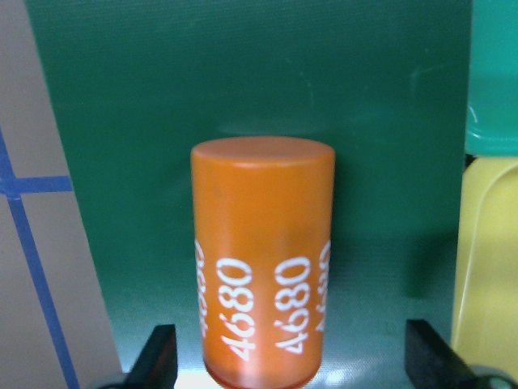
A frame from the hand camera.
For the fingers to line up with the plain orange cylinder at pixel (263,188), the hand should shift 11 mm to the left.
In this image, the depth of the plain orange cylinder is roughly 107 mm.
